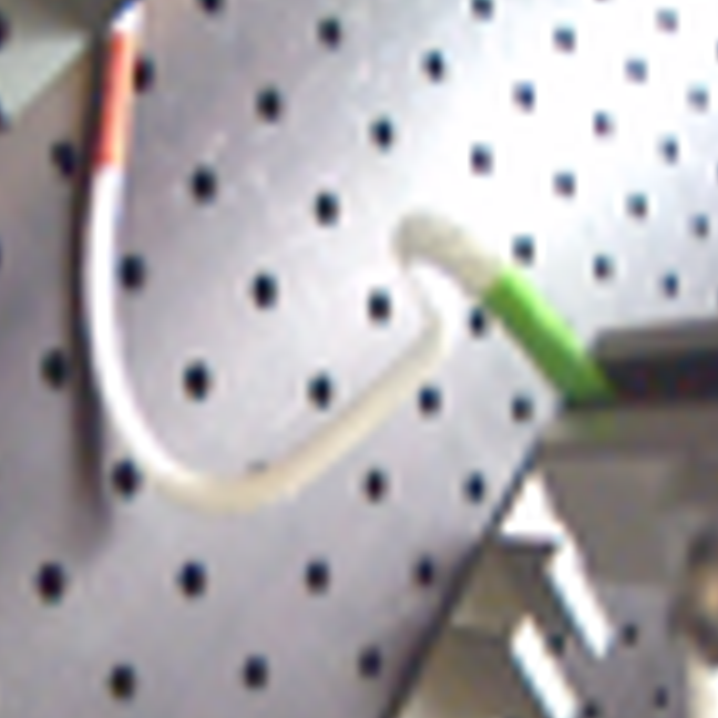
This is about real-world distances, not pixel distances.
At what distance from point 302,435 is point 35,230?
0.077 m

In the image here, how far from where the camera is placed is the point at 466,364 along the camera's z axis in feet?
0.978

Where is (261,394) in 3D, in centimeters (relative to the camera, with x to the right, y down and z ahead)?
(-2.3, 0.7, 26.0)

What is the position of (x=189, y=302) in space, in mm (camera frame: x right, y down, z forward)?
(-39, -10, 249)

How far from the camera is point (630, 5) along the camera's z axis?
0.342 metres

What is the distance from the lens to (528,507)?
0.307m

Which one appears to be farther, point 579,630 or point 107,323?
point 579,630

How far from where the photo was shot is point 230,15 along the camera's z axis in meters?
0.256

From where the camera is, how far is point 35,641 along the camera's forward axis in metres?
0.225

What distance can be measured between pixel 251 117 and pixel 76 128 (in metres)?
0.045

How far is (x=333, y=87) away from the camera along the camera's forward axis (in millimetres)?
273

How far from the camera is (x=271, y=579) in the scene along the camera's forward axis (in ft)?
0.855

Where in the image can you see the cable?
[138, 446]

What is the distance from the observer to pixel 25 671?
0.224 metres

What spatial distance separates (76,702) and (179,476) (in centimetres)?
4.5

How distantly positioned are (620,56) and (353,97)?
0.355 ft

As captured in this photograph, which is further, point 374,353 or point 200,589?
point 374,353

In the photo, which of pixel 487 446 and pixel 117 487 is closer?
pixel 117 487
